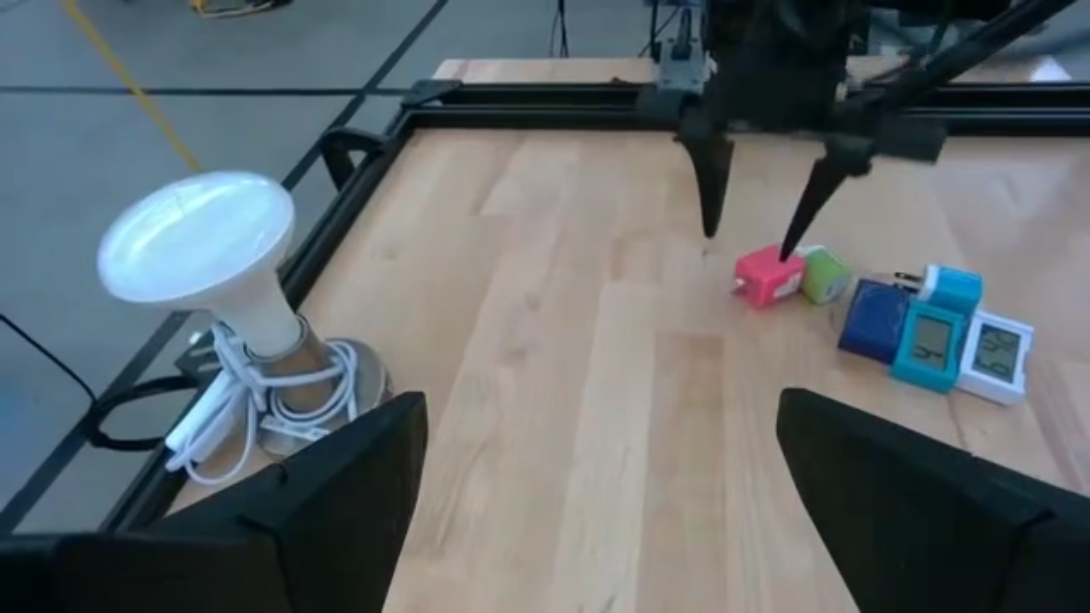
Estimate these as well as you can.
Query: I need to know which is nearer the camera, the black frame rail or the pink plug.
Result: Looks like the pink plug.
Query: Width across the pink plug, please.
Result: 5.4 centimeters
